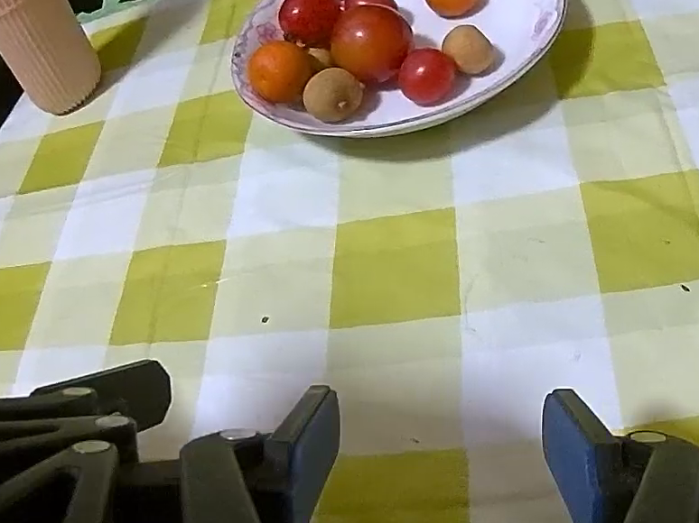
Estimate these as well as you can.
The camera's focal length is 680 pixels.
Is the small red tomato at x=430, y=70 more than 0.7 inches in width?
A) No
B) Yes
B
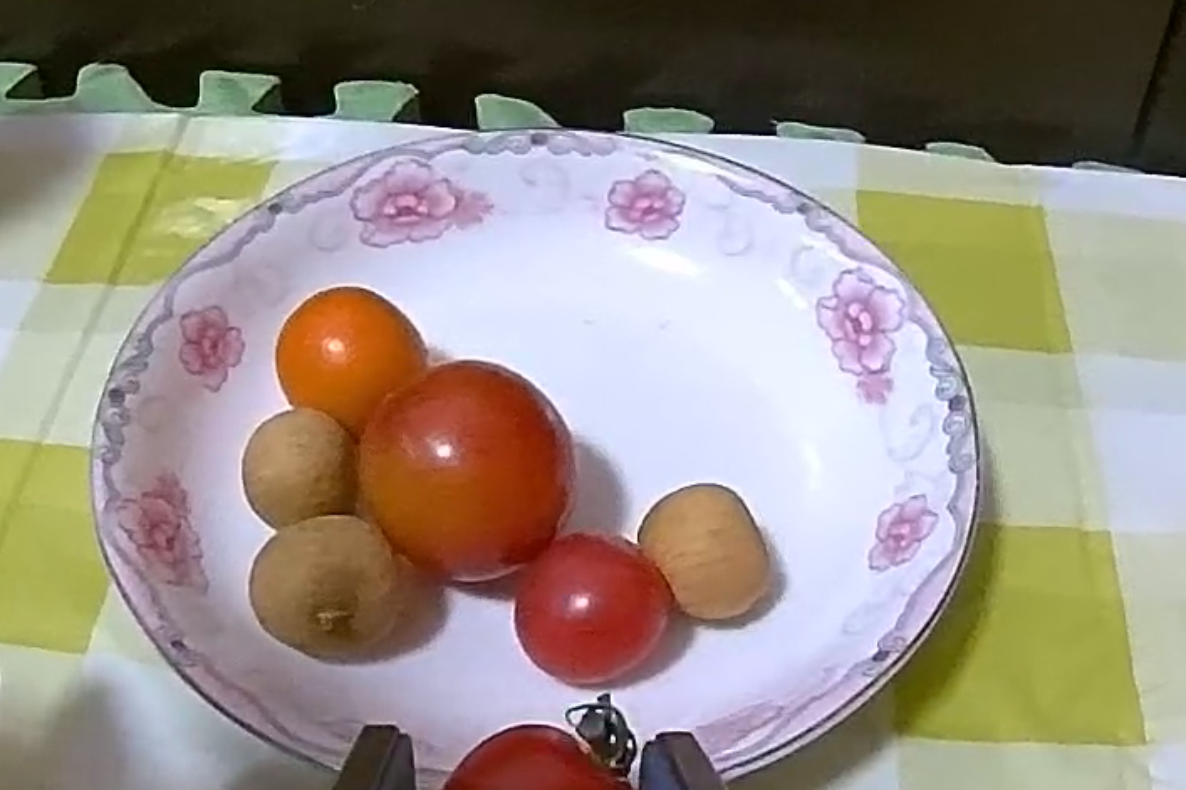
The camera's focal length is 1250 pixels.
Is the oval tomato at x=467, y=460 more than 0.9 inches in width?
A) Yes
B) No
A
